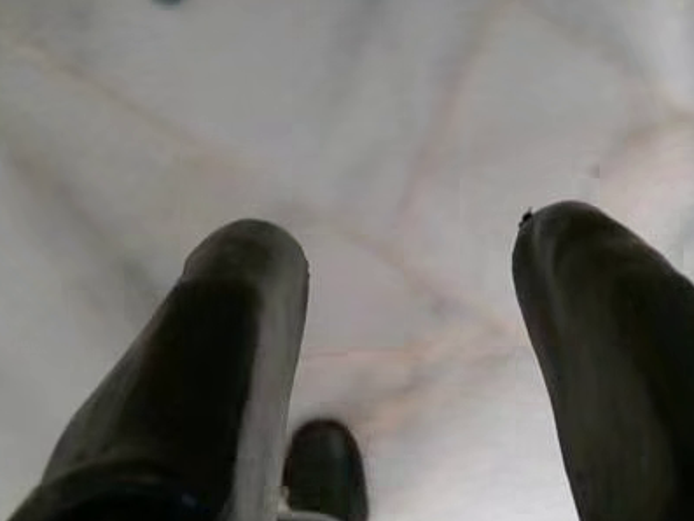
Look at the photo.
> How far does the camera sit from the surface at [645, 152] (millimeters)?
~589 millimetres
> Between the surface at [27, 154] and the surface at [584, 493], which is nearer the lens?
the surface at [584, 493]
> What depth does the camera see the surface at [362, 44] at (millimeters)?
~619 millimetres
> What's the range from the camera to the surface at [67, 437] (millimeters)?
~78 millimetres
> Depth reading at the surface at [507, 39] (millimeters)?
~604 millimetres
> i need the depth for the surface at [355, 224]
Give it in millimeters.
~613 millimetres
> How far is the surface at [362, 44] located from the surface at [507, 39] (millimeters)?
~124 millimetres
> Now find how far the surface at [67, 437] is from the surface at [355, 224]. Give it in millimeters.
~539 millimetres
